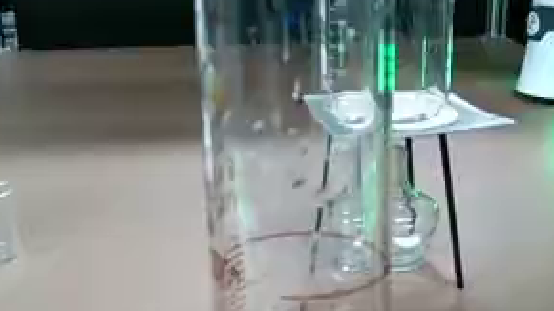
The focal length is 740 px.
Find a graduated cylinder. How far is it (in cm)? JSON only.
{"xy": [295, 201], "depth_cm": 11.1}
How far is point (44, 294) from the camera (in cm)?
56.6
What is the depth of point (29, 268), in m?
0.609
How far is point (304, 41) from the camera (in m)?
0.105
